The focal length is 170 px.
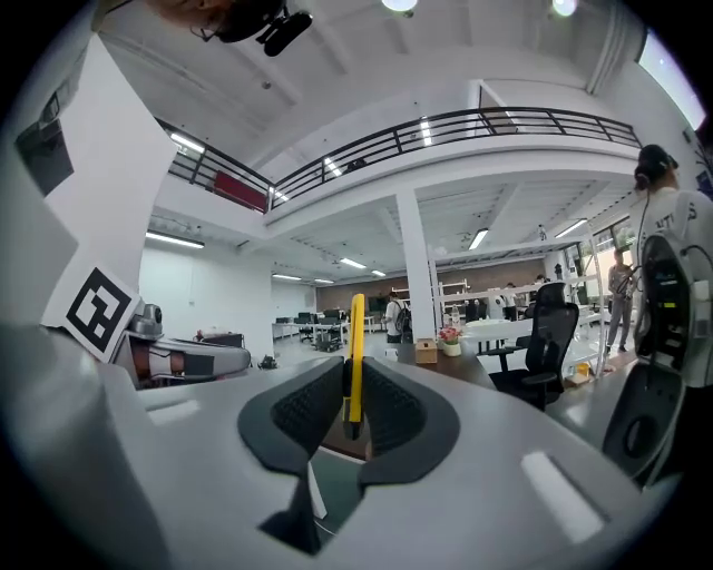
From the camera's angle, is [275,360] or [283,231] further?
[275,360]

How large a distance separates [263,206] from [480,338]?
393.1cm

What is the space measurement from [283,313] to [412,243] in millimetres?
5047

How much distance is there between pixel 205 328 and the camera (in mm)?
2428

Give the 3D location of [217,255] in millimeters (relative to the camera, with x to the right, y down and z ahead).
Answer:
(-2832, -477, 2850)

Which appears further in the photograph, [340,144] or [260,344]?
[340,144]

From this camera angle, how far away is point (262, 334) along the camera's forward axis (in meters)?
3.635

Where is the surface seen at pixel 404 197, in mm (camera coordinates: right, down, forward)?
(515, -864, 1649)

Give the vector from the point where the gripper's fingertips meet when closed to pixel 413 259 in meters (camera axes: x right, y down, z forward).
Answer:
(0.561, -0.236, 1.464)

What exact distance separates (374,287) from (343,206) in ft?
14.550

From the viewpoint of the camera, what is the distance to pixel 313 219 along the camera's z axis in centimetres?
216.5

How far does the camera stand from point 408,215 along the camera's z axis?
5.329 ft

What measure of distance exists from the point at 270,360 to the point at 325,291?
3.097 metres

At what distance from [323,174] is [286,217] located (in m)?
0.911

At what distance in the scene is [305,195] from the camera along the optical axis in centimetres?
217.8

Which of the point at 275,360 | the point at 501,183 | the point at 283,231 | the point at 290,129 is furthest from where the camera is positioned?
the point at 275,360

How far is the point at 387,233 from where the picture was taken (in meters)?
3.311

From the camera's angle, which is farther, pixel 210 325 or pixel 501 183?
pixel 210 325

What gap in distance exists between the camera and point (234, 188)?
235.0 centimetres

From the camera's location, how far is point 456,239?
366.1cm

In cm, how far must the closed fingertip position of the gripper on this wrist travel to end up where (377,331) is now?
659.1

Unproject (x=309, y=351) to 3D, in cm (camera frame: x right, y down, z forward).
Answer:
(-138.8, 212.7, 460.8)

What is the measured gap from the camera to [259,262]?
149.81 inches

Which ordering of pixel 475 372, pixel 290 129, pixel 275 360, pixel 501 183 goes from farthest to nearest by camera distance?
pixel 275 360 > pixel 290 129 > pixel 501 183 > pixel 475 372

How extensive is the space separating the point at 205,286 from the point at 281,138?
3.509 m

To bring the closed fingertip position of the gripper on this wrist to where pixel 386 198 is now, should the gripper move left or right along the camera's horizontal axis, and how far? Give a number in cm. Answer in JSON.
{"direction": "right", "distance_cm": 34.1}

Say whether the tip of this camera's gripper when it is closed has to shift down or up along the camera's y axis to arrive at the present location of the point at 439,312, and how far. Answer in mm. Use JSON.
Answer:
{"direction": "down", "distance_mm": 263}
